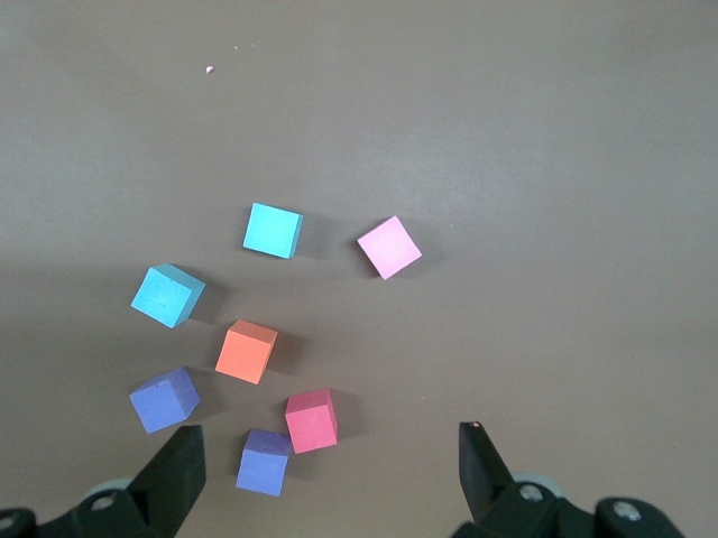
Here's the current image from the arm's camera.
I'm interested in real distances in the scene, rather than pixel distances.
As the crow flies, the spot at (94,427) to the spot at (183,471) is 63.8 centimetres.
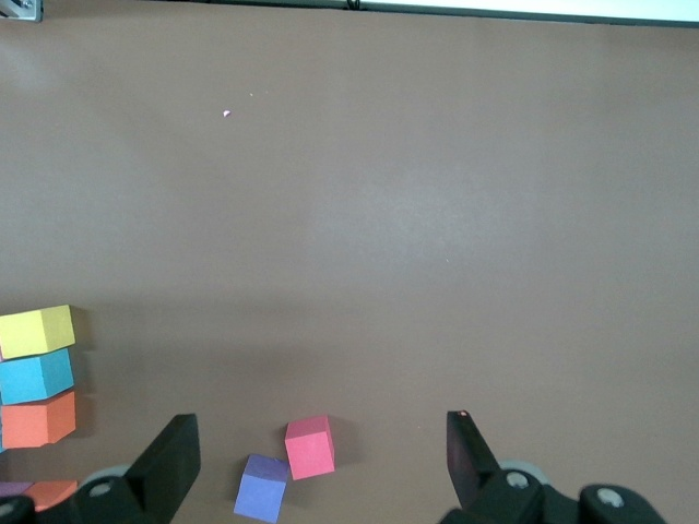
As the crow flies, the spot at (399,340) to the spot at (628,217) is 39.5 centimetres.
